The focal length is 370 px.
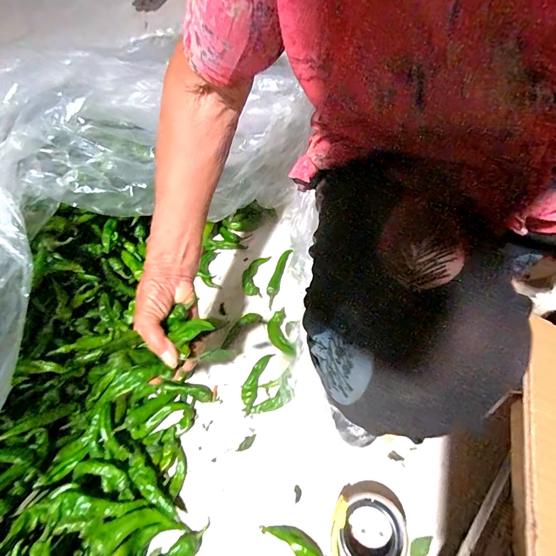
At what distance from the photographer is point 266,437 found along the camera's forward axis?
22.06 inches

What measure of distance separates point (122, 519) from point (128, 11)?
2386 mm

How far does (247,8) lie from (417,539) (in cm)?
60.6

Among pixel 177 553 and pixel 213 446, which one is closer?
pixel 177 553

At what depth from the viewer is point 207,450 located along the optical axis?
56.2cm

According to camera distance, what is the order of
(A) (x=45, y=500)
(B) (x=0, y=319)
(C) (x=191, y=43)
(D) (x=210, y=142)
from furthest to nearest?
(A) (x=45, y=500) → (B) (x=0, y=319) → (D) (x=210, y=142) → (C) (x=191, y=43)

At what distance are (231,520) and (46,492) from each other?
258 mm

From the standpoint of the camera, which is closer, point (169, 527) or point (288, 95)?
point (169, 527)

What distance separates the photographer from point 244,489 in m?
0.53

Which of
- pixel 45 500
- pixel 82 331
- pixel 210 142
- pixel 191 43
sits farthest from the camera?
pixel 82 331

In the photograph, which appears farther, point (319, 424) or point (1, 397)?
point (319, 424)

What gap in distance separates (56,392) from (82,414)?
5.4cm

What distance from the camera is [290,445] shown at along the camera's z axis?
21.63 inches

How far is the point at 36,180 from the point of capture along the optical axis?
518 millimetres

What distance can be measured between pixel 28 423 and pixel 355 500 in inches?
18.75

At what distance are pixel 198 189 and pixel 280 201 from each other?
332mm

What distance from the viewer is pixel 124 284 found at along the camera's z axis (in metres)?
0.67

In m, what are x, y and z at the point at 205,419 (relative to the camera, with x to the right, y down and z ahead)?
(-0.116, 0.226, 0.586)

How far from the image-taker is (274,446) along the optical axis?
553mm

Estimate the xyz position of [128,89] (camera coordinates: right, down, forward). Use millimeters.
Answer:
(-253, -320, 620)

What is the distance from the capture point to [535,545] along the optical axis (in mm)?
189

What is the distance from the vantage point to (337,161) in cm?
32.7

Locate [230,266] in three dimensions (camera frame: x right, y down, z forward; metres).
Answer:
(-0.093, -0.022, 0.722)
